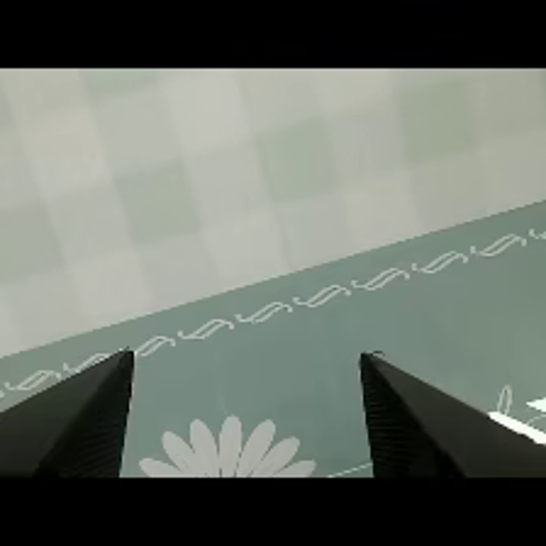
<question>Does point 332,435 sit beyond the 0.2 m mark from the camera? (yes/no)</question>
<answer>Yes</answer>
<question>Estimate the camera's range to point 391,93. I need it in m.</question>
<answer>Approximately 0.312 m</answer>
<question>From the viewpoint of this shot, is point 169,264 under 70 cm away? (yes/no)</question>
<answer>Yes</answer>
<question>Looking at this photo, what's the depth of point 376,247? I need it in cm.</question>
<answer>Approximately 33.2 cm</answer>
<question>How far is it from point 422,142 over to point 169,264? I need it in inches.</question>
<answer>Approximately 6.1 in</answer>
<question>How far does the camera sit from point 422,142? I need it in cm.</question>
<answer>Approximately 31.9 cm</answer>
